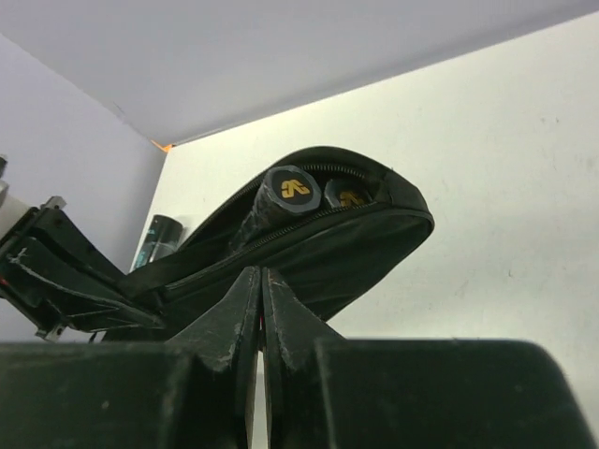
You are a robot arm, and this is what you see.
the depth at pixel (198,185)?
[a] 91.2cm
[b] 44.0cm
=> a
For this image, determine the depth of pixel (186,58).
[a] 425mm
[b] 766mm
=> b
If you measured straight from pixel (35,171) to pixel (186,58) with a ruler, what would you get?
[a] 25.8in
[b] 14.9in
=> b
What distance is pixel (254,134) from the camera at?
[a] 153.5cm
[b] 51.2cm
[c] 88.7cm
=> c
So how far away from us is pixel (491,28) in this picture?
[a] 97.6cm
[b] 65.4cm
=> b
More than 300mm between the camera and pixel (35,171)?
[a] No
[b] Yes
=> b
